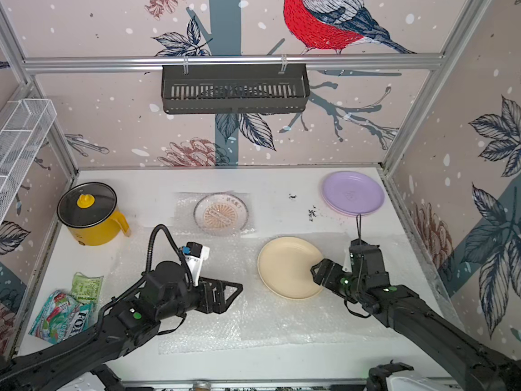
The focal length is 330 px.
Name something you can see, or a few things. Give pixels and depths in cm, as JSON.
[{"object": "purple plate in bubble wrap", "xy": [350, 193], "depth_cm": 113.9}, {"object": "yellow pot with black lid", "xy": [89, 214], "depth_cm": 103.0}, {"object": "patterned plate in bubble wrap", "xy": [214, 214], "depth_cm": 109.0}, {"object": "black hanging wire basket", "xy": [200, 92], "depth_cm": 108.0}]
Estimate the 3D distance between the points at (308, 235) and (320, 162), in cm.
37.0
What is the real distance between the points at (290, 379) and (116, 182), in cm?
83.4
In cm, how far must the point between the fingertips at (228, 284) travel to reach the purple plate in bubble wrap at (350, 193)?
60.5
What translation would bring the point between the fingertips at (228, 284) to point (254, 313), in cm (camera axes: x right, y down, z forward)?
7.3, 10.0, 9.2
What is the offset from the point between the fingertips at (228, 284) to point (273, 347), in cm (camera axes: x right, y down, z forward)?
11.4, 16.9, 4.9
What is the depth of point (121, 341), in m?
0.557
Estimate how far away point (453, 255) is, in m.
0.924
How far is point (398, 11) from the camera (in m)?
0.869
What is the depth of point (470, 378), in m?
0.425
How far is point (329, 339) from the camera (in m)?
0.837
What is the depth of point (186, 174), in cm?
125.3
